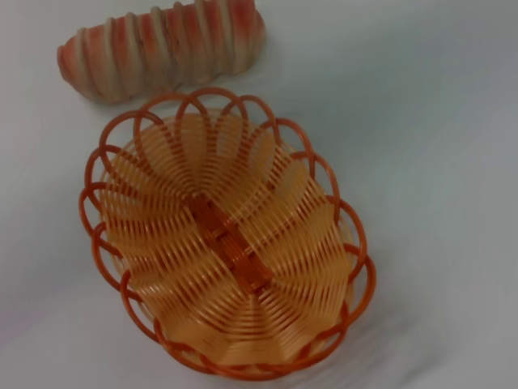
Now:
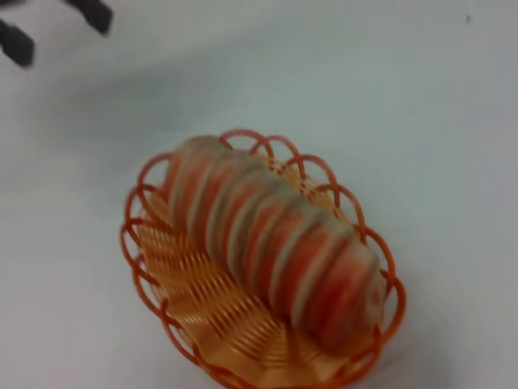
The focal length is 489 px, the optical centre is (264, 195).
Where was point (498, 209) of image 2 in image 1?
[477, 179]
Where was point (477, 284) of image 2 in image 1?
[449, 257]
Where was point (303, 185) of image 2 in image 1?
[277, 152]
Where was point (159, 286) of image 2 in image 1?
[121, 257]
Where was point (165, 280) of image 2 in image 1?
[127, 250]
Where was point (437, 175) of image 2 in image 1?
[417, 140]
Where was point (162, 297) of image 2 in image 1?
[124, 269]
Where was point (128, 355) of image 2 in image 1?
[91, 322]
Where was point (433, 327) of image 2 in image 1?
[401, 300]
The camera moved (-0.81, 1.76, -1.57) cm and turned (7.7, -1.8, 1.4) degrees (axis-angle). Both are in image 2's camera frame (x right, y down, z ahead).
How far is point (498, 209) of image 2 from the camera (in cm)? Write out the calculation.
Same point in image 1: (477, 179)
Lens distortion: small
With the camera's turn undone = (477, 179) rotated by (-7.7, 1.8, -1.4) degrees = (497, 240)
Parallax in y = 240 - 209 = 31 px
Pixels from centre = 240 - 195 = 45 px
Depth = (focal length * move down - pixels from centre * move ahead) / parallax = (489 * 1.76 - 45 * (-1.57)) / 31 = (860.64 - (-70.65)) / 31 = 931.29 / 31 = 30.0 cm
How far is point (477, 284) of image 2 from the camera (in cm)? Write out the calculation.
Same point in image 1: (449, 257)
Lens distortion: small
With the camera's turn undone = (449, 257) rotated by (-7.7, 1.8, -1.4) degrees = (474, 322)
Parallax in y = 322 - 284 = 38 px
Pixels from centre = 322 - 195 = 127 px
Depth = (focal length * move down - pixels from centre * move ahead) / parallax = (489 * 1.76 - 127 * (-1.57)) / 38 = (860.64 - (-199.39)) / 38 = 1060.03 / 38 = 27.9 cm
